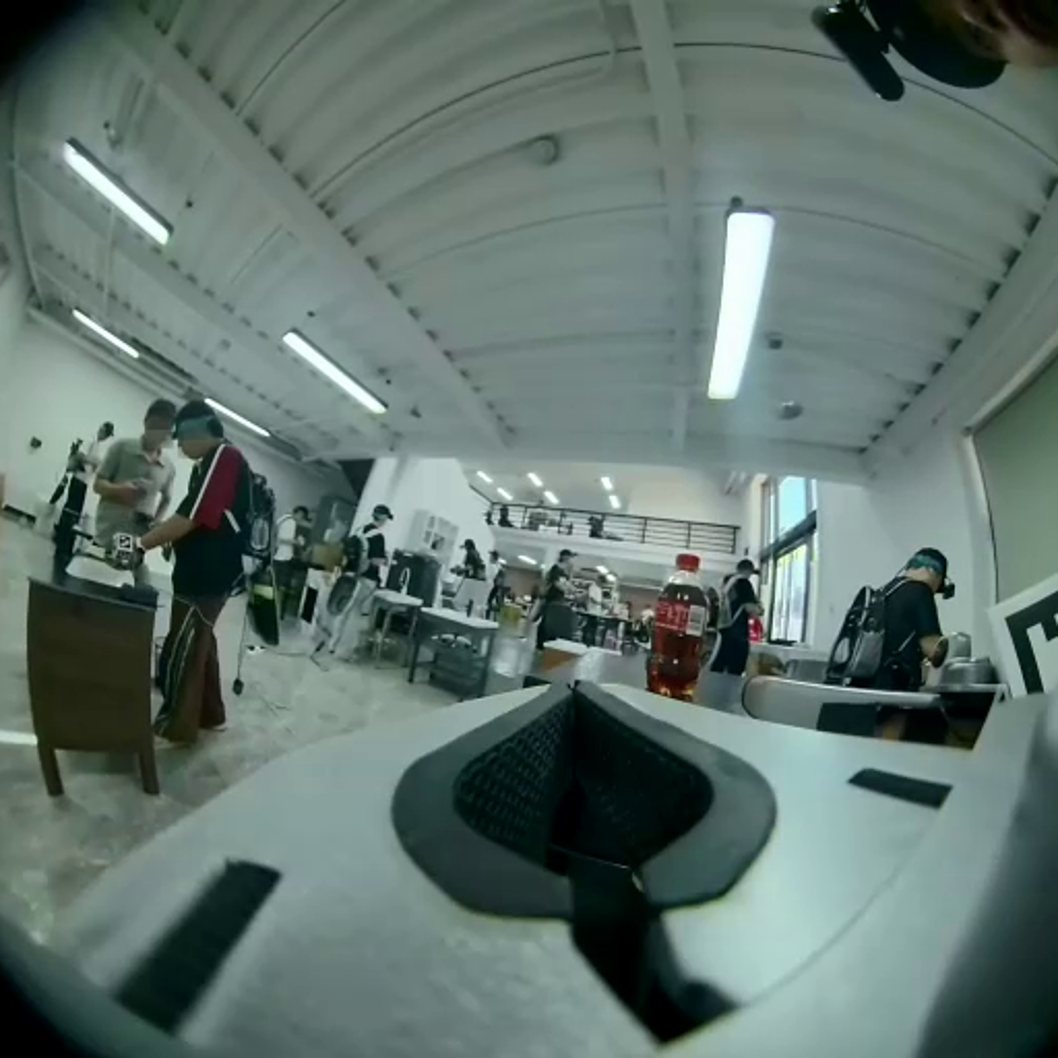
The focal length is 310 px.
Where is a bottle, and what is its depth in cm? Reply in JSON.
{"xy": [676, 629], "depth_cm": 32.7}
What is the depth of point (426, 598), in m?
3.446
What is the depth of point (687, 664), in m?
0.320
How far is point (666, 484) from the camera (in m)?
5.211
